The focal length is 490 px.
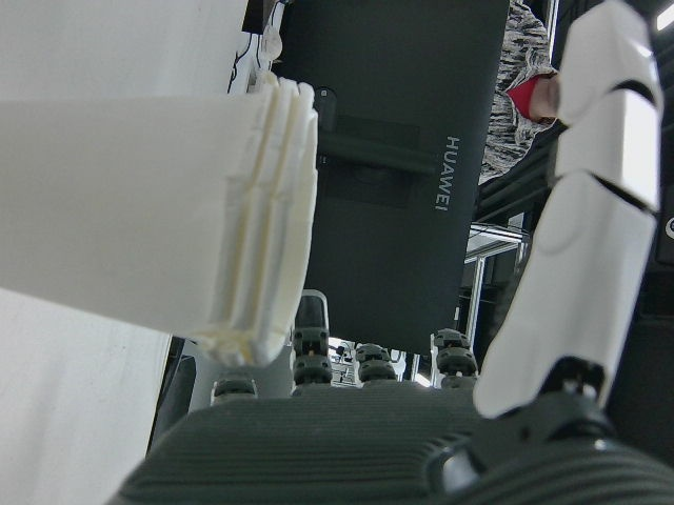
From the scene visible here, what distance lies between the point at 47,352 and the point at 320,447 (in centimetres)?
21.7

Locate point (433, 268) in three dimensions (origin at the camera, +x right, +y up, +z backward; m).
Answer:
(0.137, -0.018, -0.704)

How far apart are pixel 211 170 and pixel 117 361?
24.4cm

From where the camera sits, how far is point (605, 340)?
0.261ft

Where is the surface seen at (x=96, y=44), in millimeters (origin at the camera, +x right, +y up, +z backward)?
(-121, 105, -242)

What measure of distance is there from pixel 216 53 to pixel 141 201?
0.343 metres

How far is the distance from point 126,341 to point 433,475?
329mm

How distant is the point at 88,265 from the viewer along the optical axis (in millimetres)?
168

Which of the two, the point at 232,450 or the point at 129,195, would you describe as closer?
the point at 232,450

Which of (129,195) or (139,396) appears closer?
(129,195)

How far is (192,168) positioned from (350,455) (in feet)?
0.367

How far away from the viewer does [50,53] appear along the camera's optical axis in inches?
8.11

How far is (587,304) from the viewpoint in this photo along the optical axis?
81 mm

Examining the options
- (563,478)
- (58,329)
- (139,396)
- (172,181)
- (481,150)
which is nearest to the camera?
(563,478)

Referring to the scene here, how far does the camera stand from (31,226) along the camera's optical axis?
0.169m

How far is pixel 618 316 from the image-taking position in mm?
81

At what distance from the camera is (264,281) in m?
0.134

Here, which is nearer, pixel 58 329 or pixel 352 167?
pixel 58 329

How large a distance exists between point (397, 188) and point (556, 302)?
0.627m

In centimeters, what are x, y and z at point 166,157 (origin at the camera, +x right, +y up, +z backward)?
(-5.8, 3.4, -16.5)

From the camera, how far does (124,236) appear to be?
0.162m

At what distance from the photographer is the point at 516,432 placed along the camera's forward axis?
0.080m

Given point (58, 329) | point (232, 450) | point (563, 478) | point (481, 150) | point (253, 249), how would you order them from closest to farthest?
point (563, 478) < point (232, 450) < point (253, 249) < point (58, 329) < point (481, 150)
